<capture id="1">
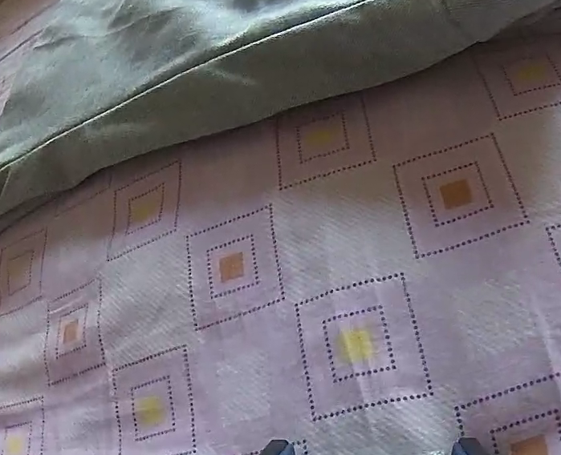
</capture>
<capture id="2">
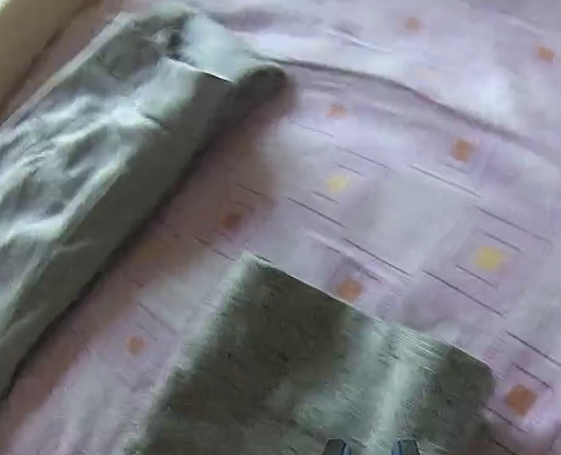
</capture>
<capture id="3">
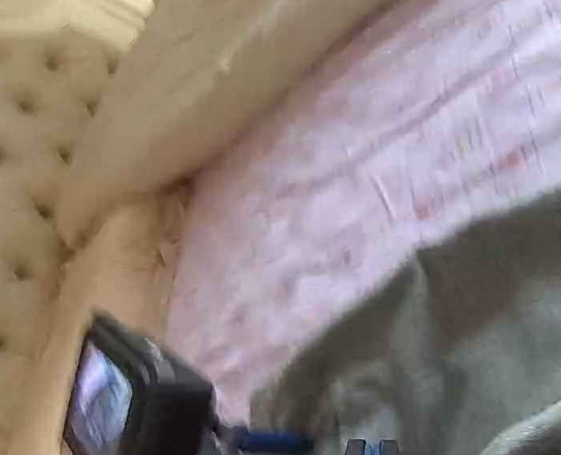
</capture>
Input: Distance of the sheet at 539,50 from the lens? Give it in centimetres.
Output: 39.2 cm
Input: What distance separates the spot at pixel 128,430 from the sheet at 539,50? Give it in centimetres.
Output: 36.8 cm
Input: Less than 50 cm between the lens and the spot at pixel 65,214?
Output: no
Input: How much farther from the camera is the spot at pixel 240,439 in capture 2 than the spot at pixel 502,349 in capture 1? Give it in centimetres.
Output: 8.0 cm
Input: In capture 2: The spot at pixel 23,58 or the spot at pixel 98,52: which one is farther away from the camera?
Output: the spot at pixel 23,58
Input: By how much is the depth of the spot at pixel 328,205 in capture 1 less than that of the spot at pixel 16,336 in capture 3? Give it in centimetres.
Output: 87.9 cm
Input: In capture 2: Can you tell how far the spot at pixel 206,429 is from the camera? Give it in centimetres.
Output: 24.2 cm
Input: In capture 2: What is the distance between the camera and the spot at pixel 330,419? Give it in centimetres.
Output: 21.0 cm
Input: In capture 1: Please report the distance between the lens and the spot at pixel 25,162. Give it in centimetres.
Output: 27.7 cm
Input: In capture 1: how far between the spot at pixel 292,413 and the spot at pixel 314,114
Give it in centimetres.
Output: 11.8 cm
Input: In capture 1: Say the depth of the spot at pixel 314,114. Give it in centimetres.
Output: 23.3 cm
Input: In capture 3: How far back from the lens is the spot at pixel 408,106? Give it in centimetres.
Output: 51.4 cm
